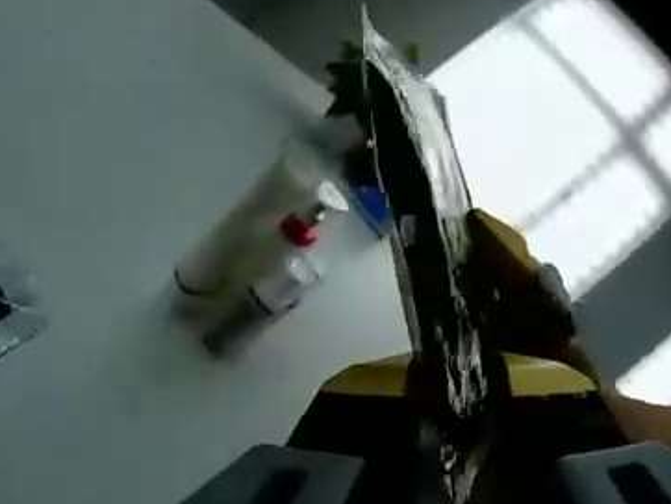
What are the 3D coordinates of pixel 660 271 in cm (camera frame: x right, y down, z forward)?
(195.3, 20.3, 181.0)

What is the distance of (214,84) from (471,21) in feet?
7.250

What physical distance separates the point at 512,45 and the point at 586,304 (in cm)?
176.1

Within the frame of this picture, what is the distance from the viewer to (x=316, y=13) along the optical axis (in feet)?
8.339

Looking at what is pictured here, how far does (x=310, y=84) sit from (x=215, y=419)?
1482mm

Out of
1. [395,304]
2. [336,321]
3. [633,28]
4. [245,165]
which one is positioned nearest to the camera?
[336,321]

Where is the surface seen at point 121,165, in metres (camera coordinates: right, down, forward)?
(-0.236, -0.078, 0.371)

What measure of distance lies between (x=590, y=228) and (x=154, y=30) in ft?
7.741

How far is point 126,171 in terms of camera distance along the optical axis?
1.228ft

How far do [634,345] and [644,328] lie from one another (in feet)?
0.405

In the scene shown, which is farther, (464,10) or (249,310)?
(464,10)

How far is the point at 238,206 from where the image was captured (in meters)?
0.276

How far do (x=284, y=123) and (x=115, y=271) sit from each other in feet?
2.333

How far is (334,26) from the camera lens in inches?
98.77

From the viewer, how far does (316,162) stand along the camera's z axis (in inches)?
36.93

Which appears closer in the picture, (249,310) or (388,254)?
(249,310)

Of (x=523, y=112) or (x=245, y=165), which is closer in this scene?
(x=245, y=165)

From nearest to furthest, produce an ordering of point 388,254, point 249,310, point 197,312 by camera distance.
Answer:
1. point 249,310
2. point 197,312
3. point 388,254

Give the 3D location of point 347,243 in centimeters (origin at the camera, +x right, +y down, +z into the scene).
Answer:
(2.4, -1.6, 77.8)

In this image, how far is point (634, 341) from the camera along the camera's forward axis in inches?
74.66

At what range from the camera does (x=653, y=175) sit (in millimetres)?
1803

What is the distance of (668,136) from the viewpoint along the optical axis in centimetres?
173.5

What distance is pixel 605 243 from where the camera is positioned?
1961mm
